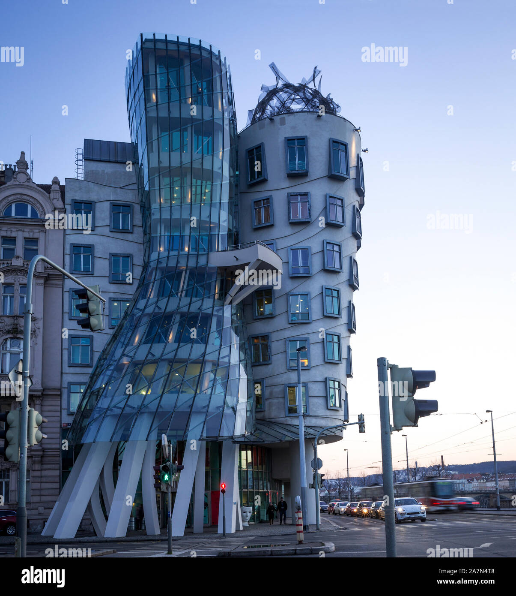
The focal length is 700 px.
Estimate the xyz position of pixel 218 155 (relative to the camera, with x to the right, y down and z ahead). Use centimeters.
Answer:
(-268, -965, 4775)

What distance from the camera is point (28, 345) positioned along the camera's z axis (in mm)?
16766

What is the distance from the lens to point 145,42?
159 feet

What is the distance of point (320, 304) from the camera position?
4884 centimetres

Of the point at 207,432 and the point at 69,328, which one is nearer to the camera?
the point at 207,432

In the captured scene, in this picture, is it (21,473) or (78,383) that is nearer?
(21,473)

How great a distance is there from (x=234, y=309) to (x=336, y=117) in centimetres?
1687

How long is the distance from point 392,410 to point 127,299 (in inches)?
1705

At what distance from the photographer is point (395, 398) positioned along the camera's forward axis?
8.46m

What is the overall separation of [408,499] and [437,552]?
96.1 feet

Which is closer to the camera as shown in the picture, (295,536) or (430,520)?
(295,536)

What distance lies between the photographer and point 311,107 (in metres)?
53.2

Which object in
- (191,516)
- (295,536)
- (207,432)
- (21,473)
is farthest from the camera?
(191,516)

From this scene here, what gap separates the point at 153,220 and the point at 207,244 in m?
4.08

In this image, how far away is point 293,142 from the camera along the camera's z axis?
50.9 meters

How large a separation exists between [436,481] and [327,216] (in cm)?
2465

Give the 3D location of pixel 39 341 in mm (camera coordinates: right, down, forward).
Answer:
(-14697, 2896, 47281)

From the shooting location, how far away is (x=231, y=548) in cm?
2439

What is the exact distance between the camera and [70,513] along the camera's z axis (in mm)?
35156

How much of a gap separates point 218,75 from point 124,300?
17.1 metres

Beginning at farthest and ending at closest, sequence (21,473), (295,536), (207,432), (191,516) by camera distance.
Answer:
(191,516) → (207,432) → (295,536) → (21,473)

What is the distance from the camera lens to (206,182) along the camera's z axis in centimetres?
4734

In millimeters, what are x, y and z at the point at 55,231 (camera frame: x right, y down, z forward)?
(-14283, -4686, 49438)
